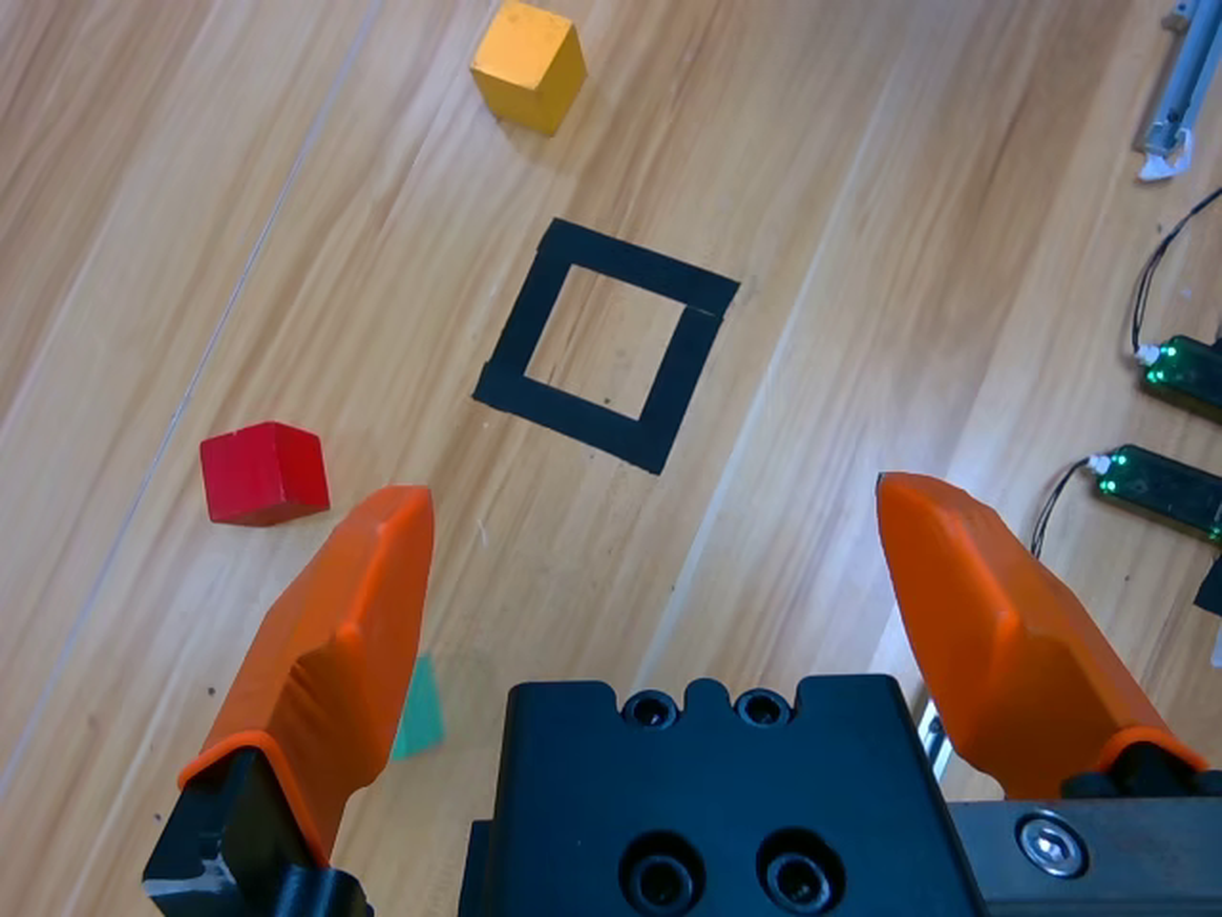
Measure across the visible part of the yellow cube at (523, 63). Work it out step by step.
Actual size ≈ 5.2 cm
Edge pixels: (479, 46), (578, 86)
Size in the image = √((578 − 479)² + (86 − 46)²) = 107 px
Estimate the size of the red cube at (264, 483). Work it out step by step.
Actual size ≈ 5.0 cm
Edge pixels: (255, 426), (272, 524)
Size in the image = √((272 − 255)² + (524 − 426)²) = 99 px
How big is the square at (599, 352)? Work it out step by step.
Actual size ≈ 10.0 cm
Edge pixels: (566, 435), (642, 250)
Size in the image = √((642 − 566)² + (435 − 250)²) = 200 px
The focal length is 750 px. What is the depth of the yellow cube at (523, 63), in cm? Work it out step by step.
Distance = focal length × actual size ÷ size in the image = 750 × 5.2 ÷ 107 = 36.4 cm
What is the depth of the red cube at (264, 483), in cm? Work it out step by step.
Distance = focal length × actual size ÷ size in the image = 750 × 5.0 ÷ 99 = 37.9 cm
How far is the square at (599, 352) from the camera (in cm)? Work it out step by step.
Distance = focal length × actual size ÷ size in the image = 750 × 10.0 ÷ 200 = 37.5 cm
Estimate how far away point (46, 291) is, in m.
0.437
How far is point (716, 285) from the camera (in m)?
0.365
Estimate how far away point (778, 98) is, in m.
0.374
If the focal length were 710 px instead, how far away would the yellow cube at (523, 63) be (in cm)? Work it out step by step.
Distance = focal length × actual size ÷ size in the image = 710 × 5.2 ÷ 107 = 34.5 cm
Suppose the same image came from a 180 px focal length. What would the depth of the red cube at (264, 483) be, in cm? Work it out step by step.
Distance = focal length × actual size ÷ size in the image = 180 × 5.0 ÷ 99 = 9.1 cm
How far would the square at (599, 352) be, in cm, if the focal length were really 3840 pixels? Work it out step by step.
Distance = focal length × actual size ÷ size in the image = 3840 × 10.0 ÷ 200 = 192.0 cm
